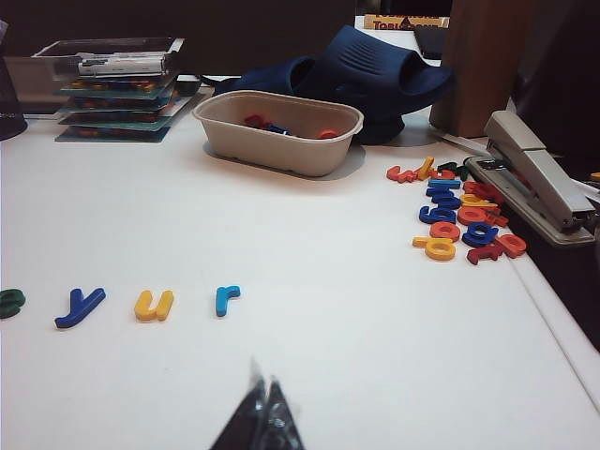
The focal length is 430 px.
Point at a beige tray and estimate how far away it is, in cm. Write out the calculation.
Location: (282, 141)
Opposite edges: (196, 118), (350, 145)
Apparent size = sqrt((350 - 196)^2 + (145 - 118)^2) = 156 px
Actual size ≈ 16.8 cm
Depth = focal length * actual size / apparent size = 430 * 16.8 / 156 = 46.3 cm
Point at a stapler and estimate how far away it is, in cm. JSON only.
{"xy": [539, 179], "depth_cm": 37.4}
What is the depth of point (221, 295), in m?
0.298
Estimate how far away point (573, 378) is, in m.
0.253
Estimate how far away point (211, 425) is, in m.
0.226
